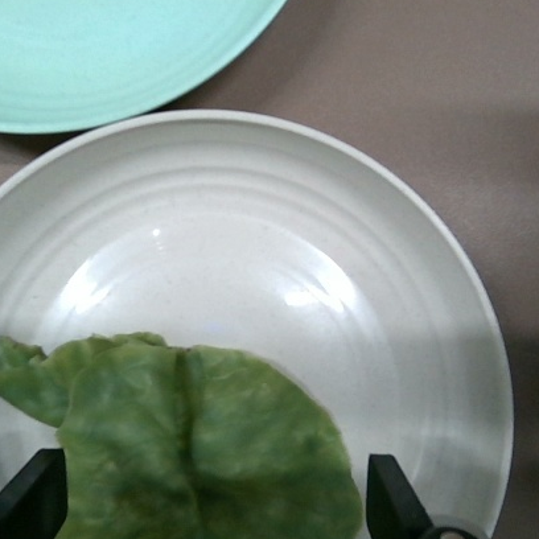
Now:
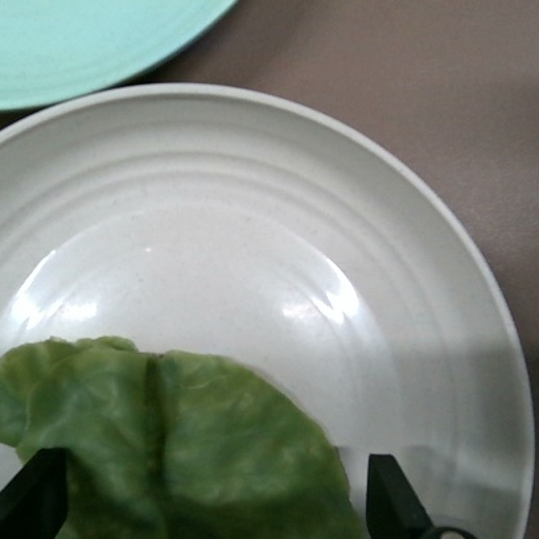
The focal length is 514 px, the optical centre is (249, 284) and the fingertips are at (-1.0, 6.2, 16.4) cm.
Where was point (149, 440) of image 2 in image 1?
[178, 423]
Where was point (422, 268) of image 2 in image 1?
[419, 275]
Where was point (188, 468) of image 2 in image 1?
[213, 448]
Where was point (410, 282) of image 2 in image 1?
[409, 286]
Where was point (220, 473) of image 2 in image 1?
[241, 452]
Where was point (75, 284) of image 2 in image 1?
[111, 285]
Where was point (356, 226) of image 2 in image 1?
[361, 236]
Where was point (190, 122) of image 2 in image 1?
[216, 143]
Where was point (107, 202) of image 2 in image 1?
[139, 211]
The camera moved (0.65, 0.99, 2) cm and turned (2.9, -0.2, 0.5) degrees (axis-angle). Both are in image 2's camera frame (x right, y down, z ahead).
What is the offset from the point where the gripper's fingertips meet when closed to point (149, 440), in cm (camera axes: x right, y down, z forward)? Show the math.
Match in image 1: (178, 423)
Lens distortion: small
With the camera's turn undone = (178, 423) rotated by (-2.9, 0.2, -0.5) degrees = (180, 452)
Parallax in x = 180 − 149 = 31 px
Pixels from centre = 180 − 249 = -69 px
Depth = (focal length × move right − pixels from centre × move ahead) / parallax = (514 × 0.65 − (-69) × 2) / 31 = (334.1 − (-138)) / 31 = 472.1 / 31 = 15.2 cm
Right of the camera = (x − centre x) × depth / focal length = (149 − 249) × 15.2 / 514 = -3.0 cm
Down from the camera = (y − centre y) × depth / focal length = (440 − 284) × 15.2 / 514 = 4.6 cm
Offset = (right, down, depth) − fingertips = (-3.0, 4.6, 15.2) − (-1.0, 6.2, 16.4) = (-2.0, -1.6, -1.2) cm
Would closing now pinch that exact spot? maybe
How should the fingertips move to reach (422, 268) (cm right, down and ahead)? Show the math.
Match in image 1: (419, 275)
Lens distortion: small
With the camera's turn undone = (419, 275) rotated by (-2.9, 0.2, -0.5) degrees = (421, 300)
Parallax in y = 300 − 268 = 32 px
Pixels from centre = 300 − 284 = 16 px
Depth = (focal length × move down − pixels from centre × move ahead) / parallax = (514 × 0.99 − 16 × 2) / 32 = (508.86 − 32) / 32 = 476.86 / 32 = 14.9 cm
Right of the camera = (x − centre x) × depth / focal length = (422 − 249) × 14.9 / 514 = 5.0 cm
Down from the camera = (y − centre y) × depth / focal length = (268 − 284) × 14.9 / 514 = -0.5 cm
Offset = (right, down, depth) − fingertips = (5.0, -0.5, 14.9) − (-1.0, 6.2, 16.4) = (6.0, -6.7, -1.5) cm
Would closing now pinch that exact spot? no
